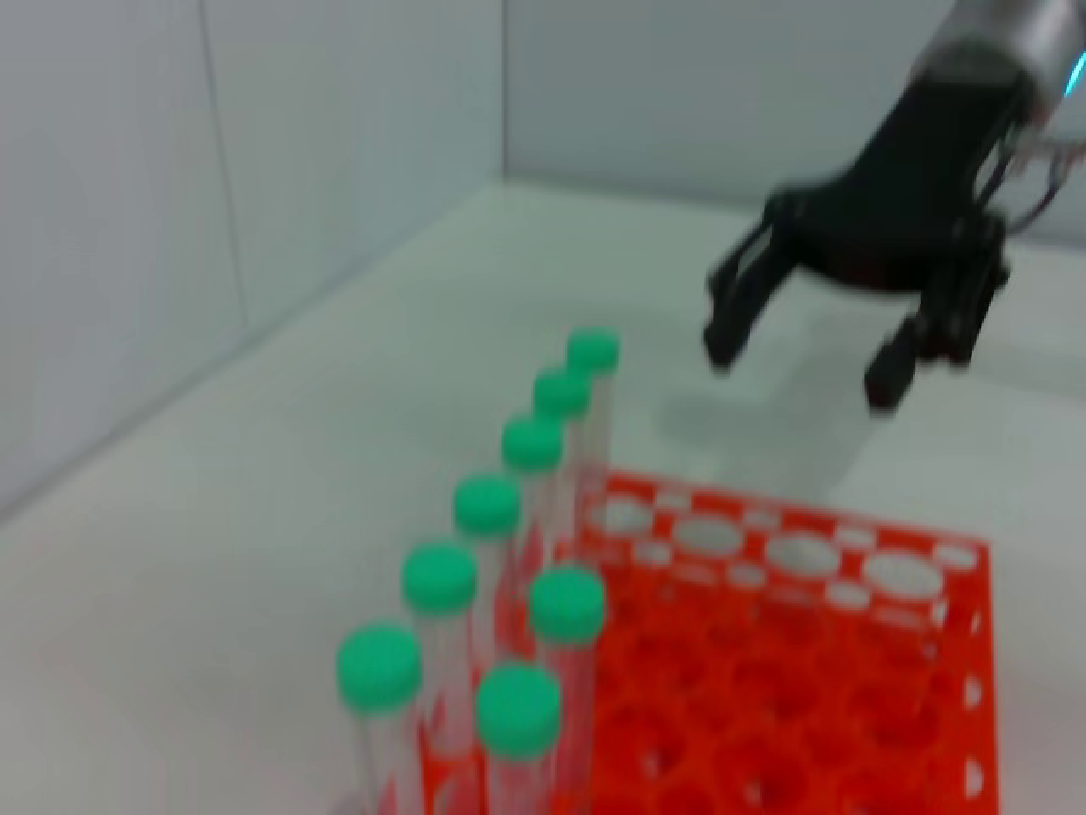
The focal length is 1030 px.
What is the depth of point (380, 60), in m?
0.739
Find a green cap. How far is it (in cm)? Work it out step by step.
Pixel: (518, 700)
Endpoints: (518, 663), (518, 759)
Apparent span = 759 − 663 = 96 px
Actual span ≈ 2.2 cm
Depth = focal length × actual span ÷ apparent span = 1030 × 2.2 ÷ 96 = 23.6 cm
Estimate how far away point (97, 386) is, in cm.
55.4
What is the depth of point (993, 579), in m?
0.471
